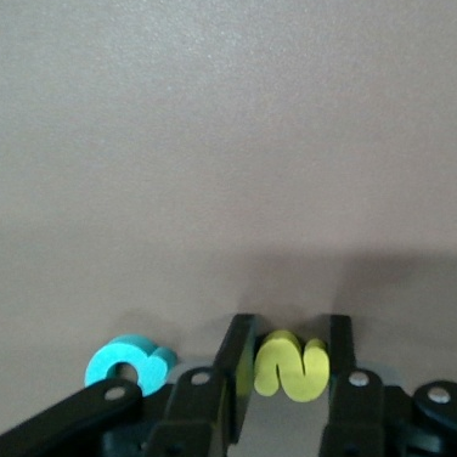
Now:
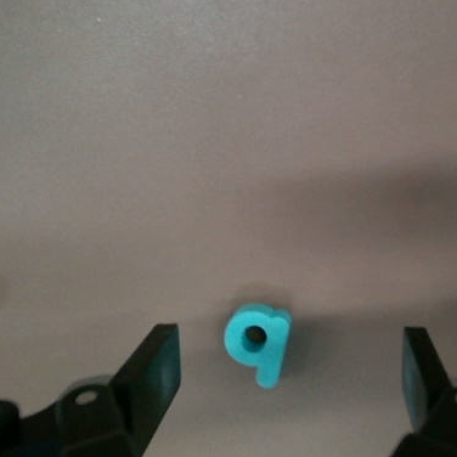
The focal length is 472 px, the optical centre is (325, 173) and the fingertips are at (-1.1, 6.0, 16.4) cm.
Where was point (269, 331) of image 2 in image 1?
[141, 370]
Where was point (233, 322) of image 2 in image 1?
[103, 353]
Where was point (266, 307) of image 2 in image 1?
[146, 342]
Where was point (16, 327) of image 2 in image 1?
out of view
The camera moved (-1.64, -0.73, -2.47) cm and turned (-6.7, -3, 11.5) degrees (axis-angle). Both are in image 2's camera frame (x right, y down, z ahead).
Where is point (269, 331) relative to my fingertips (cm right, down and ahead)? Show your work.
Same point in image 1: (141, 370)
Lens distortion: small
With the camera's turn undone = (141, 370) rotated by (6.7, 3, -11.5) degrees = (211, 334)
Shift in x = 211 - 269 = -58 px
Pixels from centre = 211 - 325 = -114 px
Depth = (focal length · move right - pixels from centre · move ahead) / shift = (472 · (-1.64) - (-114) · (-2.47)) / (-58) = (-774.08 - 281.58) / (-58) = -1055.66 / (-58) = 18.2 cm
Right of the camera = (x - centre x) · depth / focal length = (269 - 325) · 18.2 / 472 = -2.2 cm
Down from the camera = (y - centre y) · depth / focal length = (331 - 173) · 18.2 / 472 = 6.1 cm
Offset = (right, down, depth) - fingertips = (-2.2, 6.1, 18.2) - (-1.1, 6.0, 16.4) = (-1.1, 0.1, 1.8) cm
Would the fingertips close on that exact spot? no
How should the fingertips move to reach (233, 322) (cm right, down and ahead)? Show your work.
Same point in image 1: (103, 353)
Lens distortion: small
With the camera's turn undone = (103, 353) rotated by (6.7, 3, -11.5) degrees = (173, 325)
Shift in x = 173 - 233 = -60 px
Pixels from centre = 173 - 325 = -152 px
Depth = (focal length · move right - pixels from centre · move ahead) / shift = (472 · (-1.64) - (-152) · (-2.47)) / (-60) = (-774.08 - 375.44) / (-60) = -1149.52 / (-60) = 19.2 cm
Right of the camera = (x - centre x) · depth / focal length = (233 - 325) · 19.2 / 472 = -3.7 cm
Down from the camera = (y - centre y) · depth / focal length = (322 - 173) · 19.2 / 472 = 6.1 cm
Offset = (right, down, depth) - fingertips = (-3.7, 6.1, 19.2) - (-1.1, 6.0, 16.4) = (-2.6, 0.1, 2.8) cm
Would the fingertips close on that exact spot? no
